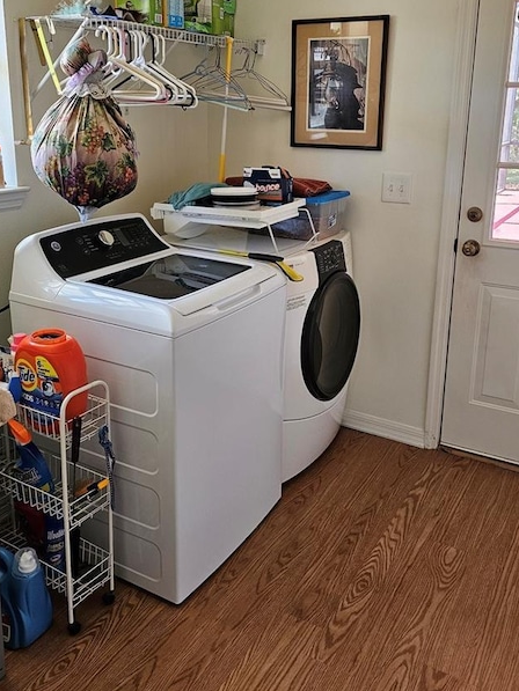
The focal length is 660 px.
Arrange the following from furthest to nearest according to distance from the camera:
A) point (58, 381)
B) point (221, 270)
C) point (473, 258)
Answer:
point (473, 258) → point (221, 270) → point (58, 381)

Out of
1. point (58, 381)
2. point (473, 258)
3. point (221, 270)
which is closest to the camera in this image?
point (58, 381)

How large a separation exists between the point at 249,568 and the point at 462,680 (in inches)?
27.6

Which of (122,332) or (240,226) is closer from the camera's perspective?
(122,332)

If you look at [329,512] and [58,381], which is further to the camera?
[329,512]

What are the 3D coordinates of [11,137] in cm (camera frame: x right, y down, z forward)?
(-82, -69, 213)

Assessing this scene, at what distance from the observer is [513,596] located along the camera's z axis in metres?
2.07

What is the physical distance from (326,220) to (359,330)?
0.55 m

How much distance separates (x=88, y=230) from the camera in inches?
84.6

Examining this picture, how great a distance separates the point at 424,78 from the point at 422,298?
0.87 meters

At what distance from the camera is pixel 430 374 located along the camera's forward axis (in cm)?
278

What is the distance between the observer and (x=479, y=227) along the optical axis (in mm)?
2529

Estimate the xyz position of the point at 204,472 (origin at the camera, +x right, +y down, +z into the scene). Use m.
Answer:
(-0.16, 0.37, 1.96)

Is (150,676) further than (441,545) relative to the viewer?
No

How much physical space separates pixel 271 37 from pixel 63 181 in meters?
1.54

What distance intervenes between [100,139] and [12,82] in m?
0.76

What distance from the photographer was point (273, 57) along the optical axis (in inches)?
107

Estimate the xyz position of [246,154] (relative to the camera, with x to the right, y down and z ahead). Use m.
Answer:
(-0.06, -0.86, 2.92)

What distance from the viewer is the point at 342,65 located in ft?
8.47

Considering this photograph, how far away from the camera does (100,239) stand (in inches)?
85.2

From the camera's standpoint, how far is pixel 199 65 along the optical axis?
281 cm

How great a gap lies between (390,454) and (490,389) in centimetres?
50

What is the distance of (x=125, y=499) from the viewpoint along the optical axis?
1.98 meters
